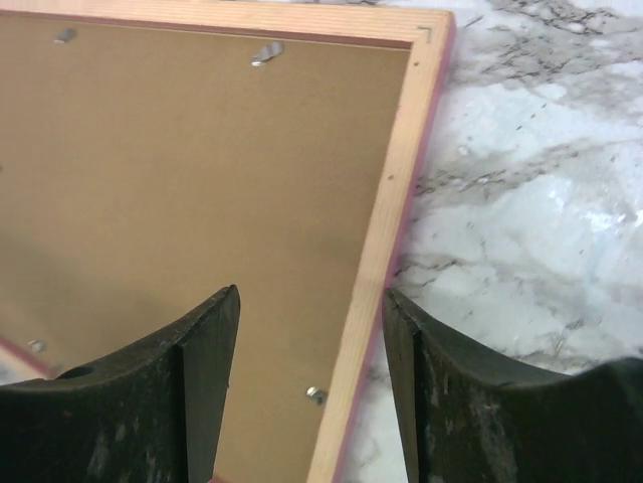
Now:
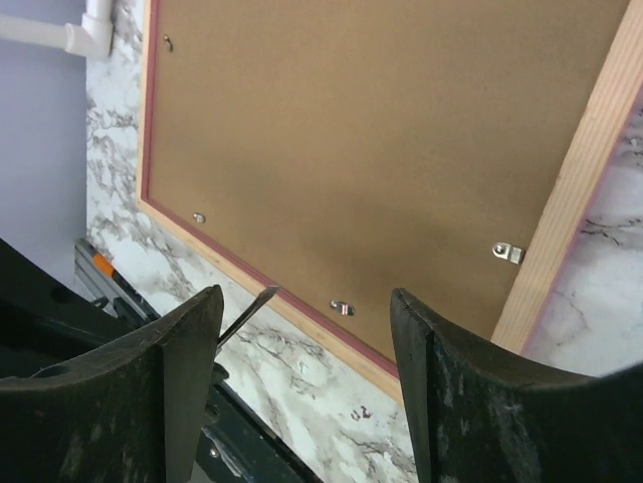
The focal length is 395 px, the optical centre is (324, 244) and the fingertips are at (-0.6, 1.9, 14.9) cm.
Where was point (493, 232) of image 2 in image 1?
[304, 380]
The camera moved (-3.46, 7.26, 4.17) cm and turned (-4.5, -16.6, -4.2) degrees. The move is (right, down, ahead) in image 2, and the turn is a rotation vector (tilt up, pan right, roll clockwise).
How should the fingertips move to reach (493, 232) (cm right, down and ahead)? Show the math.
Match in image 1: (304, 380)
Lens distortion: small
With the camera's turn undone = (304, 380) rotated by (4.5, 16.6, 4.2) degrees = (410, 351)
Disparity in y = 351 - 232 = 119 px
Pixels from centre = 351 - 244 = 107 px
Depth = (focal length * move down - pixels from centre * move ahead) / disparity = (395 * 7.26 - 107 * 4.17) / 119 = (2867.7 - 446.19) / 119 = 2421.51 / 119 = 20.3 cm
Right of the camera = (x - centre x) * depth / focal length = (493 - 324) * 20.3 / 395 = 8.7 cm
Down from the camera = (y - centre y) * depth / focal length = (232 - 244) * 20.3 / 395 = -0.6 cm
Offset = (right, down, depth) - fingertips = (8.7, -0.6, 20.3) - (-0.6, 1.9, 14.9) = (9.3, -2.5, 5.4) cm
Between the fingers? no
